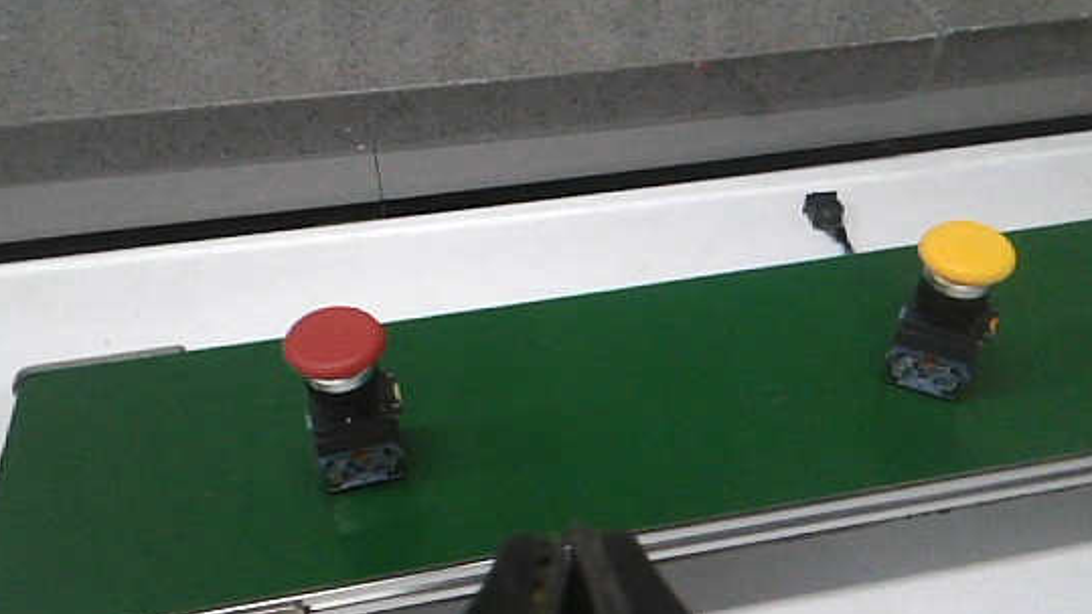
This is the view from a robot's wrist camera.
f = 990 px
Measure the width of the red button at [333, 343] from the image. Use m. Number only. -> 0.038
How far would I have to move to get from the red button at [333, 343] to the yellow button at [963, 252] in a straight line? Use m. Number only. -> 0.255
